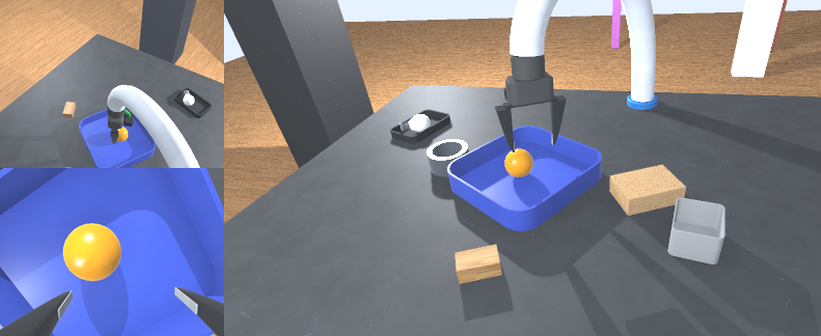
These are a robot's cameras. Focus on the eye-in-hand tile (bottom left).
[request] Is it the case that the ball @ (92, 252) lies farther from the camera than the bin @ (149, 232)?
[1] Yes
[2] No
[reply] 2
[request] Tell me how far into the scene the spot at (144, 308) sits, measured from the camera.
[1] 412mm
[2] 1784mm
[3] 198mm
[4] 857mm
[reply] 3
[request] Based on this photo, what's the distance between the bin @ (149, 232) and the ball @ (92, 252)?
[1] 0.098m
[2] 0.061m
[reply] 1
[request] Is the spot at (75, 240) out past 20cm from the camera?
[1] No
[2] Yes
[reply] 1
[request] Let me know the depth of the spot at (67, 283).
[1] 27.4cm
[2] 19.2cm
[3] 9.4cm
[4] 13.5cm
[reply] 2
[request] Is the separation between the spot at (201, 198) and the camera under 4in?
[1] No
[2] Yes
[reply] 1
